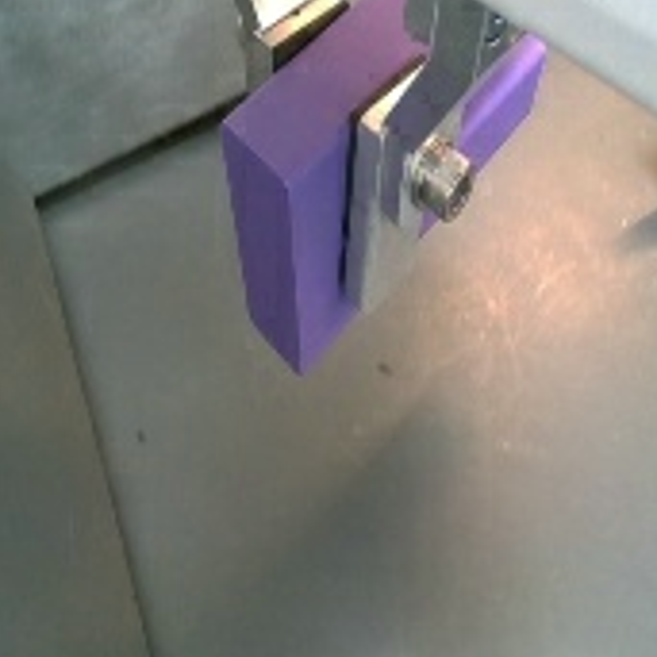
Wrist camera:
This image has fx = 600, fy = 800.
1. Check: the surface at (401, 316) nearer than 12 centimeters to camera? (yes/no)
No.
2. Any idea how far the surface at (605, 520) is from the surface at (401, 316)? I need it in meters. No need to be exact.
approx 0.09 meters
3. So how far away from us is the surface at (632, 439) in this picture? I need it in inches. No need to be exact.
Approximately 8 inches.
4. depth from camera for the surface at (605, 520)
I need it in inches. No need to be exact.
I'd estimate 8 inches.
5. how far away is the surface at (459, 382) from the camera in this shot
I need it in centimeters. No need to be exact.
I'd say 23 centimeters.
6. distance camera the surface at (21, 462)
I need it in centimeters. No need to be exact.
The surface at (21, 462) sits about 18 centimeters away.
